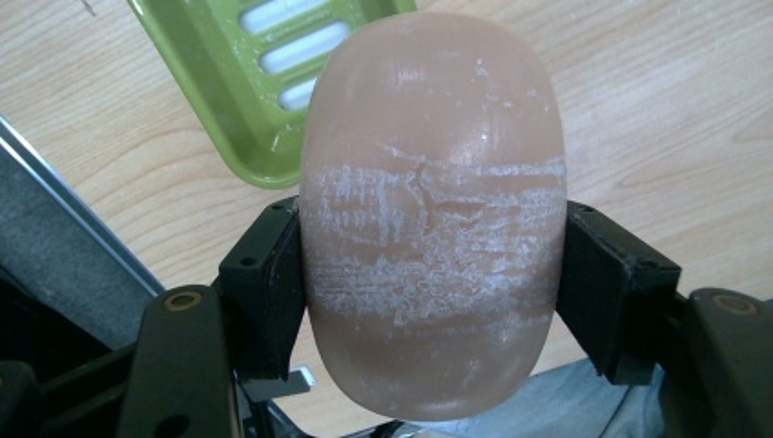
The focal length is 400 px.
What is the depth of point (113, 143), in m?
0.196
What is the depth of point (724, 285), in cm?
24.8
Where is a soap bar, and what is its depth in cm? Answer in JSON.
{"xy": [432, 198], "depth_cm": 7.3}
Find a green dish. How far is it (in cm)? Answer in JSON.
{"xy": [226, 41], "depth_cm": 16.9}
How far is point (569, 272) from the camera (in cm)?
8.7
